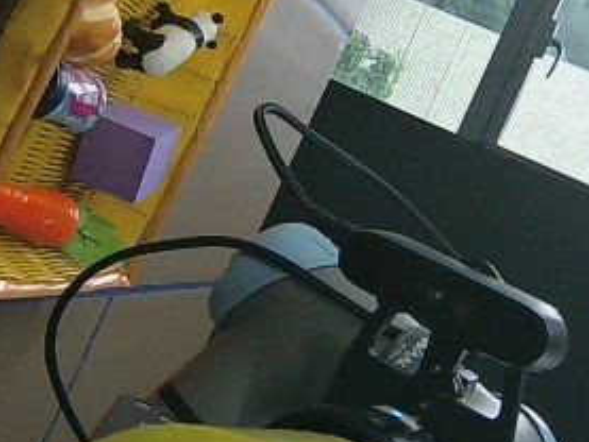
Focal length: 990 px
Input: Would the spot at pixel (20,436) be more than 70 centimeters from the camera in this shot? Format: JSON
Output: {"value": true}
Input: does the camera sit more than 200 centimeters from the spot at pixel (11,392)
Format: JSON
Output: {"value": false}
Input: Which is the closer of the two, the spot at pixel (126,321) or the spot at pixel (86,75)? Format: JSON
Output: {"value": "spot at pixel (86,75)"}
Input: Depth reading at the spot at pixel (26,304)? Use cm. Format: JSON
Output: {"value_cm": 91.4}
